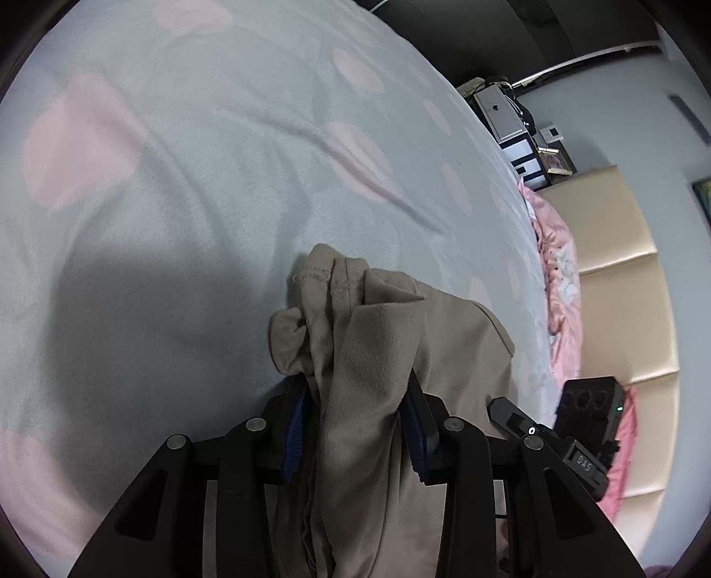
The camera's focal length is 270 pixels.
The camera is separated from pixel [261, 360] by 0.10 m.
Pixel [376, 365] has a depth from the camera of 0.10 m.
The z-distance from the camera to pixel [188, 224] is 0.09 m.
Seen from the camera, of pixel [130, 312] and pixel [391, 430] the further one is pixel [391, 430].
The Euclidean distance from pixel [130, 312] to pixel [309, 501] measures 0.10 m.
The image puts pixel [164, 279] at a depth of 0.08 m.
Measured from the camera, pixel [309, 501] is 0.09 m away.
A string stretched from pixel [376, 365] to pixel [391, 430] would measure 0.03 m.
